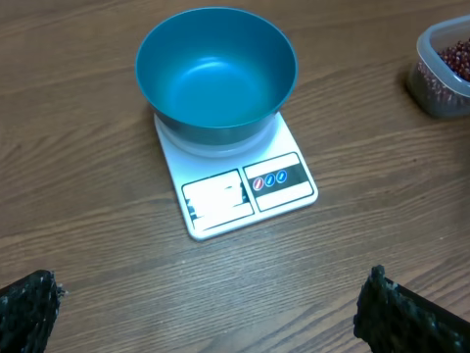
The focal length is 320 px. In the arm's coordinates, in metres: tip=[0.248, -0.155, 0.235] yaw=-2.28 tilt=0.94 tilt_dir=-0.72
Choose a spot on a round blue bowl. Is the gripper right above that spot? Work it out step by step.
Round blue bowl: at (217, 59)
Going straight down, the gripper lands at: (204, 328)
Gap right in the picture ≈ 0.008 m
Gap up in the picture ≈ 0.305 m
Picture right, in the arm's axes = (cos(yaw), sin(yaw)) = (cos(-2.28), sin(-2.28)) = (-0.651, -0.759)
Picture up, in the arm's axes = (-sin(yaw), cos(yaw)) = (0.759, -0.651)
Move = gap right · picture right + gap up · picture up = 0.008 · (-0.651, -0.759) + 0.305 · (0.759, -0.651) = (0.226, -0.205) m
New position = tip + move = (0.248, -0.155) + (0.226, -0.205) = (0.474, -0.360) m
Length of the move = √(0.226² + (-0.205)²) = 0.305 m
Lined up (within 0.02 m)? 0.305 ≥ 0.02, so no
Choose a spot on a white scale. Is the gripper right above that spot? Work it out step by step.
White scale: at (244, 181)
Going straight down, the gripper lands at: (204, 328)
Gap right in the picture ≈ 0.040 m
Gap up in the picture ≈ 0.148 m
Picture right, in the arm's axes = (cos(yaw), sin(yaw)) = (cos(-2.28), sin(-2.28)) = (-0.651, -0.759)
Picture up, in the arm's axes = (-sin(yaw), cos(yaw)) = (0.759, -0.651)
Move = gap right · picture right + gap up · picture up = 0.040 · (-0.651, -0.759) + 0.148 · (0.759, -0.651) = (0.086, -0.127) m
New position = tip + move = (0.248, -0.155) + (0.086, -0.127) = (0.334, -0.282) m
Length of the move = √(0.086² + (-0.127)²) = 0.153 m
Lined up (within 0.02 m)? 0.153 ≥ 0.02, so no
